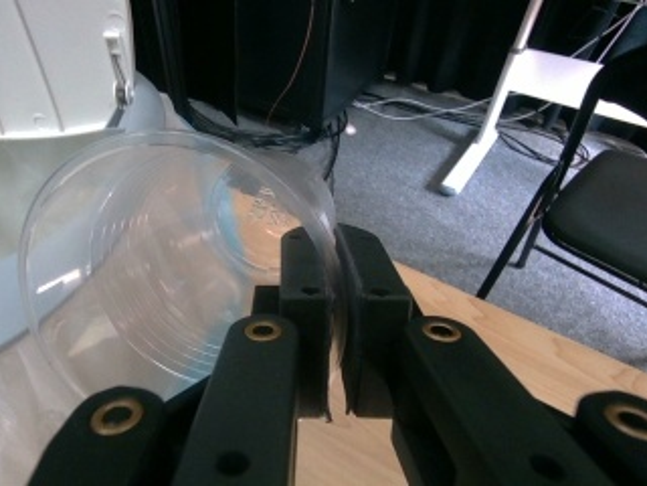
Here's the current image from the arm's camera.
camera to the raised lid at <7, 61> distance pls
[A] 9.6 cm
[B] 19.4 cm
B
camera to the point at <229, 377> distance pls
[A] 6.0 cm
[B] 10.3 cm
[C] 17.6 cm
A
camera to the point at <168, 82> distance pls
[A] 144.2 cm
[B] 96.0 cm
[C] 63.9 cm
A
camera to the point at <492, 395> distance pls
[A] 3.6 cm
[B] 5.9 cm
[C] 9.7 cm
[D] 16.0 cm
B
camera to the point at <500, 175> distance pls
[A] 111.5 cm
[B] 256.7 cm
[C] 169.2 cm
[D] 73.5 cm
C
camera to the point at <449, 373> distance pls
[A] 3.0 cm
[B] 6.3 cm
B
